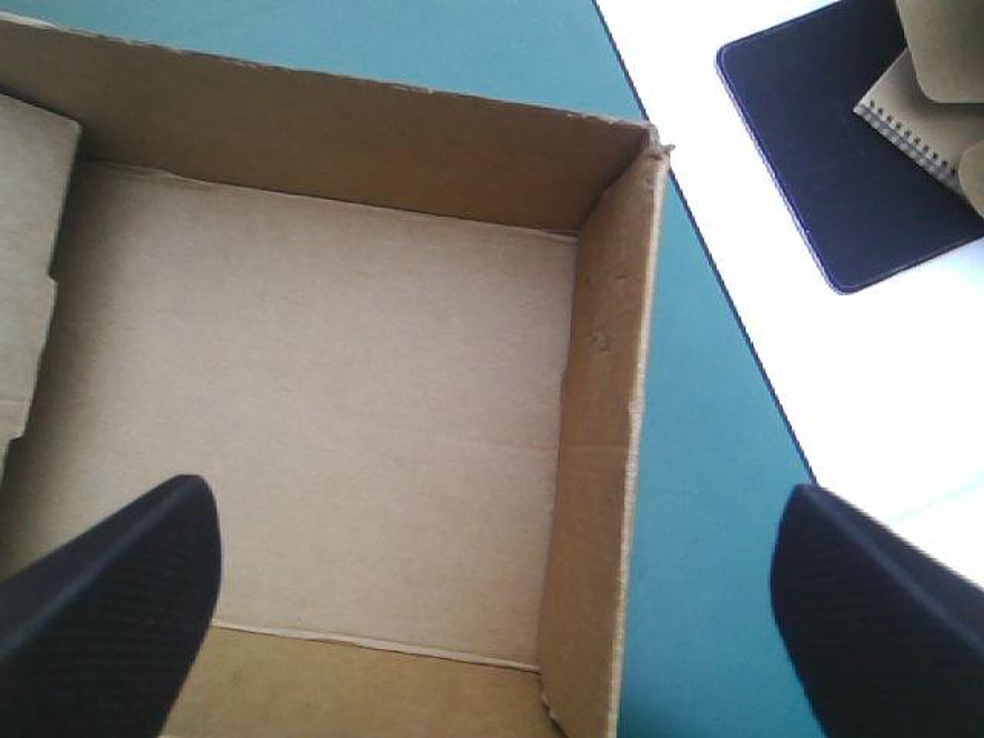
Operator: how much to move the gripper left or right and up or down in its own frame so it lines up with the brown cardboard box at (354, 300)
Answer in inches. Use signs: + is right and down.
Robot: -2.5, 1.4
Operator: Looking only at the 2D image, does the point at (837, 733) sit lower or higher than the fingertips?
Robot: lower
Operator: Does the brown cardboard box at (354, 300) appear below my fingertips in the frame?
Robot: no
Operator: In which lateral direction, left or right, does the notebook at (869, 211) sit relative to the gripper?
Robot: right
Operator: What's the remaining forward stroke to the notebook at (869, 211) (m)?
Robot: 0.265
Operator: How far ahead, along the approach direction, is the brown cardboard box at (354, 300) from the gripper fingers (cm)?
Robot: 22.3
